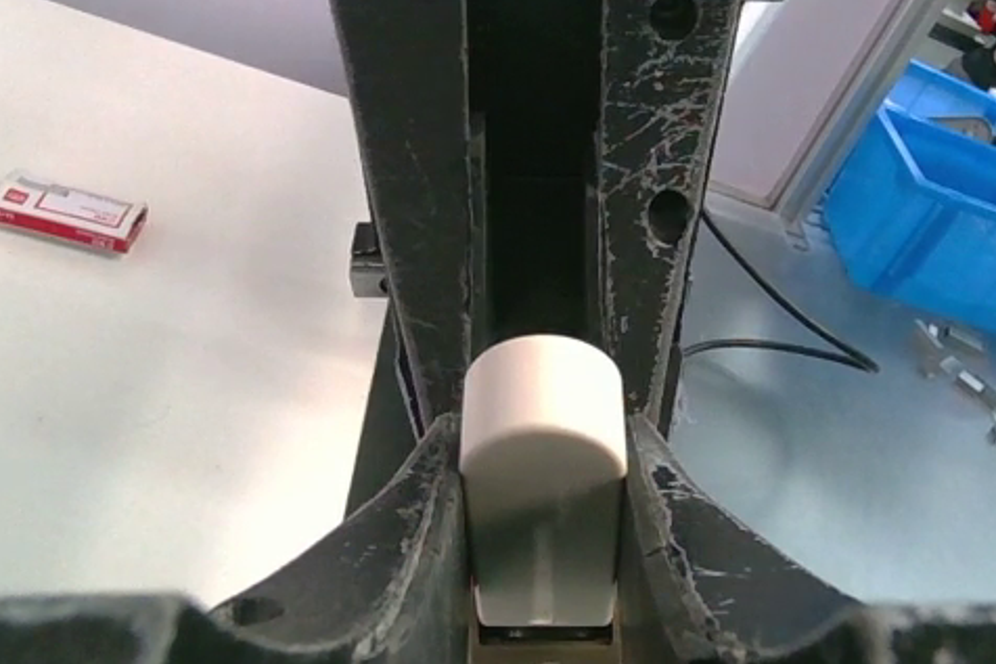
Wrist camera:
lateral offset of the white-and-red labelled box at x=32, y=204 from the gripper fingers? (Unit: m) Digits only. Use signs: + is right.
-0.275

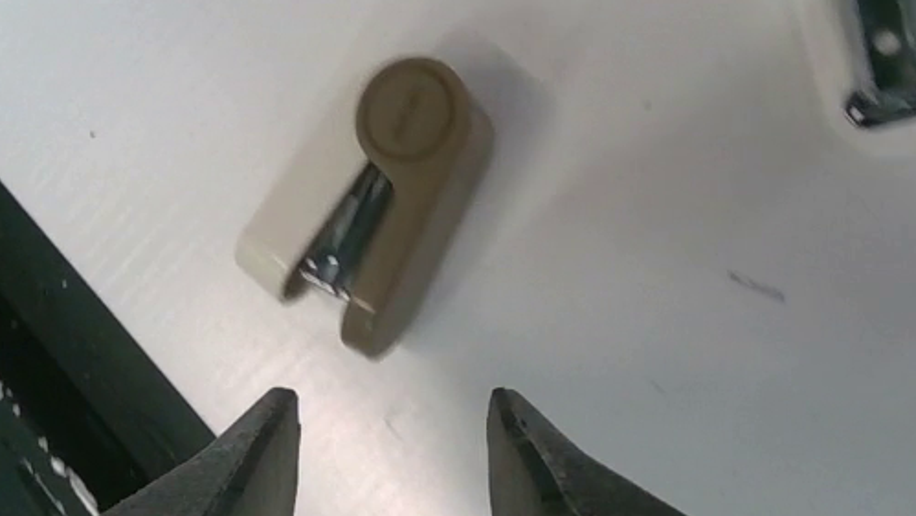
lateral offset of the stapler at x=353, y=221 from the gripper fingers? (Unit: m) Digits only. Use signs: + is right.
-0.009

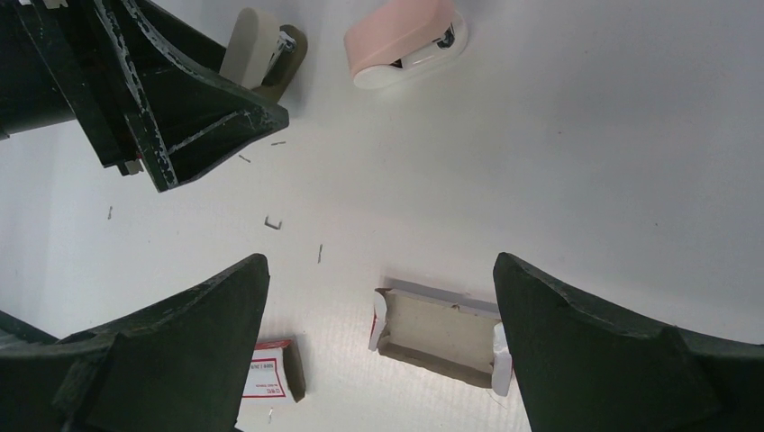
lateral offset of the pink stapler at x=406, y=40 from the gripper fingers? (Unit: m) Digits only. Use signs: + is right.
0.013

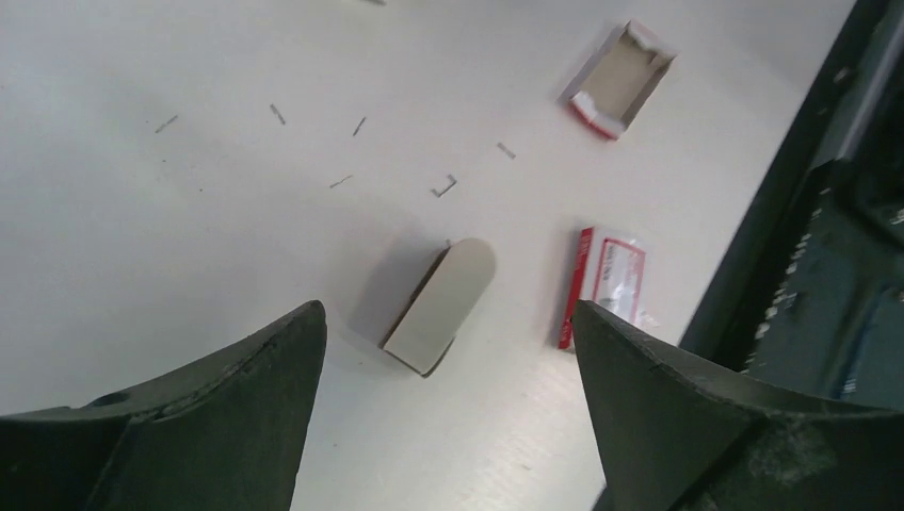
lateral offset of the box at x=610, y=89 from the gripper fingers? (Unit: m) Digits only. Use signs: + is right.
0.100

